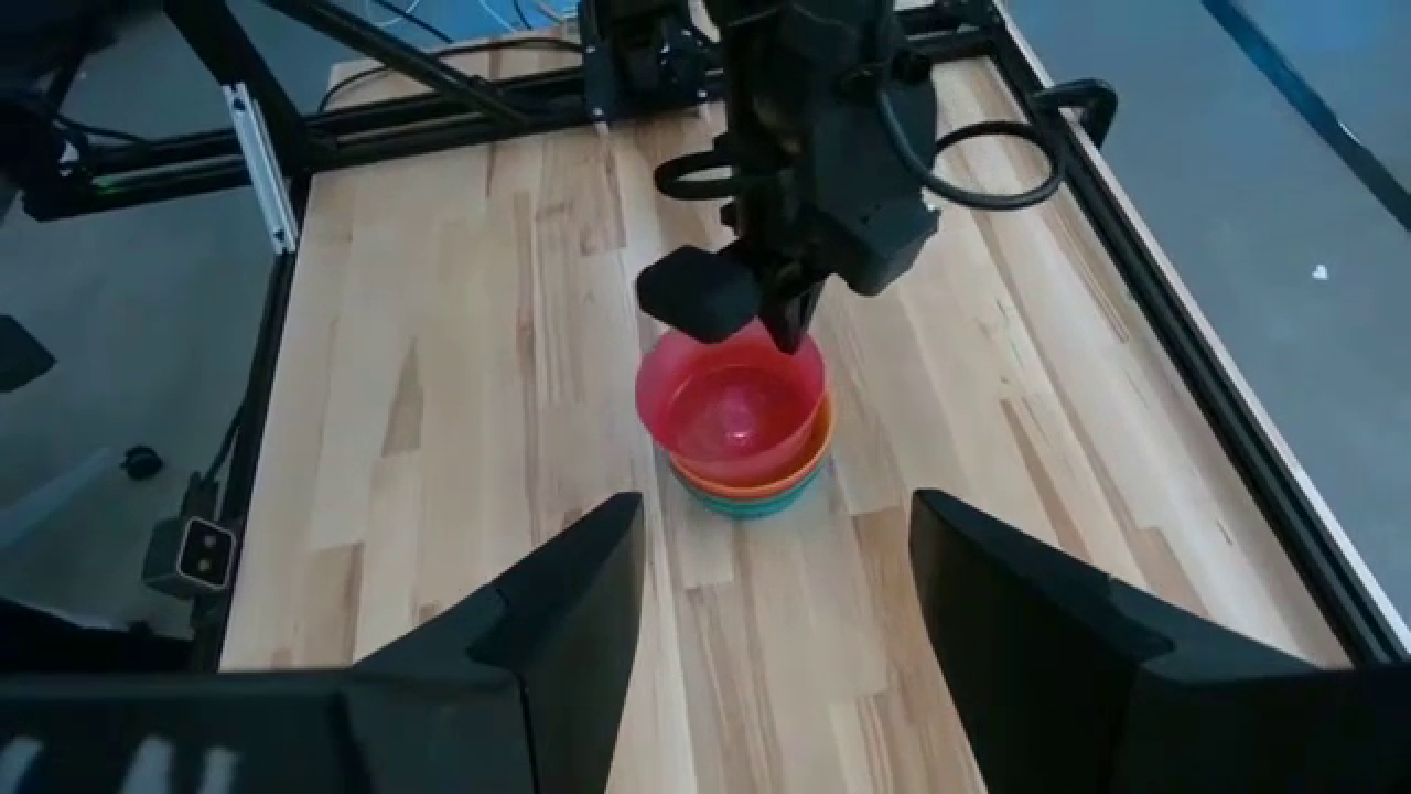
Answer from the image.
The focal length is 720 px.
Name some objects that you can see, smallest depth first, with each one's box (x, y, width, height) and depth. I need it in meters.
red plastic bowl: [635, 320, 192, 167], 0.466 m
orange plastic bowl: [670, 393, 166, 108], 0.480 m
teal plastic bowl: [672, 461, 155, 60], 0.503 m

